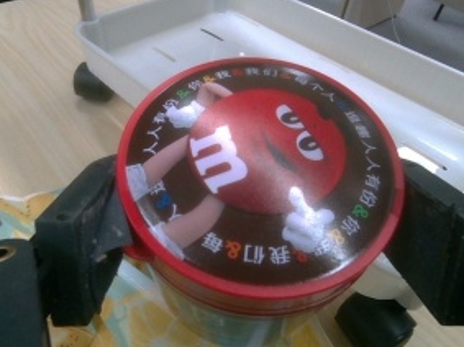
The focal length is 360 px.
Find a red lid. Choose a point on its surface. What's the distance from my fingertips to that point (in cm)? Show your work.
Where the fingertips would meet: at (245, 171), depth ≈ 11.2 cm
Red lid: at (259, 174), depth ≈ 7.9 cm
Ahead = object depth - fingertip depth = 7.9 - 11.2 = -3.3 cm
Right of the fingertips ≈ 0.1 cm
Down from the fingertips ≈ -0.1 cm
Total distance = sqrt(ahead^2 + right^2 + down^2) = sqrt((-3.3)^2 + 0.1^2 + (-0.1)^2) = 3.3 cm
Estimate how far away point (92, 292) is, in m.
0.071
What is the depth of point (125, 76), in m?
0.264
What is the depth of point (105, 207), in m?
0.078
